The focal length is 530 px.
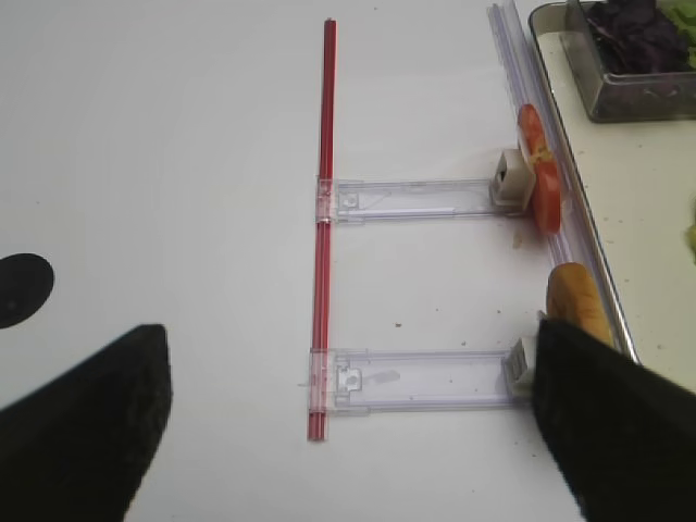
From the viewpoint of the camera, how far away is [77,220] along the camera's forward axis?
0.39m

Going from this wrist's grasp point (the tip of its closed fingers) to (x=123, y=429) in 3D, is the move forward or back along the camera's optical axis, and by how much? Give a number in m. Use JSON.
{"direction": "back", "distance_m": 0.038}

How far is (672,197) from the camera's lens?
1.252 feet

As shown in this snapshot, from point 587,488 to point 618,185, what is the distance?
0.35 m

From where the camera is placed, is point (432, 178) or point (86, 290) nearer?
point (86, 290)

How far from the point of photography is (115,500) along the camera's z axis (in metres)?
0.08

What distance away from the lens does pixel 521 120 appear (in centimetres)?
36.3

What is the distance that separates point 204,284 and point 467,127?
23.8 cm

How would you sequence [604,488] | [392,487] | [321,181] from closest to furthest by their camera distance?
[604,488] → [392,487] → [321,181]

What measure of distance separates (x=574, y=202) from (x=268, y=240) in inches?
8.45

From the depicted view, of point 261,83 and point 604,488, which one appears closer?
point 604,488

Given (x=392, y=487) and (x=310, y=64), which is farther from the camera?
(x=310, y=64)

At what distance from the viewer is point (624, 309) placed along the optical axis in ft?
1.11

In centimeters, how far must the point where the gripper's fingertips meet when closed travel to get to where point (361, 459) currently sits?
19.9

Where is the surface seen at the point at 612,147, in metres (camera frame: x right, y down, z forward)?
(0.201, -0.068, 0.410)

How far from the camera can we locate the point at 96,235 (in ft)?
1.25

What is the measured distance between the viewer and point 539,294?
34.9cm

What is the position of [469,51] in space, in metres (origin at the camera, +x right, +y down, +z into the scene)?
(0.108, -0.166, 0.480)

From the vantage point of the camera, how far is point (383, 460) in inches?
11.60

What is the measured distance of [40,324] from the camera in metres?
0.34

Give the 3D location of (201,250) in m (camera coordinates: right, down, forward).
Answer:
(-0.103, 0.010, 0.371)

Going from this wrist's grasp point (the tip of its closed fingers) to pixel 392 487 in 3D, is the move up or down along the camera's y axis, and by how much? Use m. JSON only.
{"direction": "down", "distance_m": 0.106}

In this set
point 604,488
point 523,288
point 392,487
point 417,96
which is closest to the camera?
point 604,488

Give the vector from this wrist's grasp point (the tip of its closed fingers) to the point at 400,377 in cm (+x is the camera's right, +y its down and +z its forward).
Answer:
(3.0, 5.7, 19.8)

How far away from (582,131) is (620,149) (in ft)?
0.10

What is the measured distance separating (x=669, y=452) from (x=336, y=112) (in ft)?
1.31

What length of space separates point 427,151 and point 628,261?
16.1 centimetres
